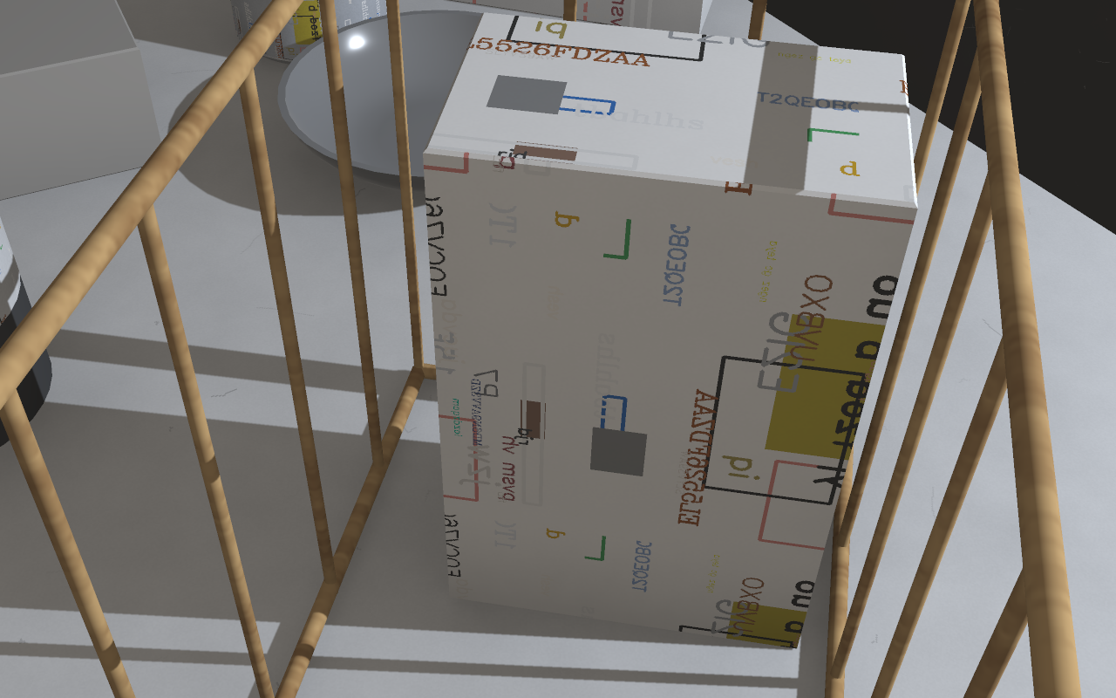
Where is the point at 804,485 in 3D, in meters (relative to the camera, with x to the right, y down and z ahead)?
(0.060, 0.033, 0.303)

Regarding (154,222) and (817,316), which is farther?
(817,316)

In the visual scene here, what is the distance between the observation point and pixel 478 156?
0.828 feet

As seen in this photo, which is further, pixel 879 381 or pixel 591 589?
pixel 879 381

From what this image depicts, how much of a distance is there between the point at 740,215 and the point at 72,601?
226mm

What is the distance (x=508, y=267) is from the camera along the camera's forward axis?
27.1 cm

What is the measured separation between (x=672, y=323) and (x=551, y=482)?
0.064 meters

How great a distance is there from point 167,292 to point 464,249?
0.069 meters

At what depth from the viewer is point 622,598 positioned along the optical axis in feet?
1.133

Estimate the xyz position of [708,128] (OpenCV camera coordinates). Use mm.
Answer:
(32, -46, 261)

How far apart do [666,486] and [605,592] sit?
0.050m

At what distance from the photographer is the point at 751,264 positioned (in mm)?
260

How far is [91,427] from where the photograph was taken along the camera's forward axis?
40.4 cm

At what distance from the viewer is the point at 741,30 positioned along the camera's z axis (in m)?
0.605

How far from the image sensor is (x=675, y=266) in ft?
0.863

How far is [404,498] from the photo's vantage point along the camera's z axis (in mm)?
385

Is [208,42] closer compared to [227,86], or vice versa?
[227,86]
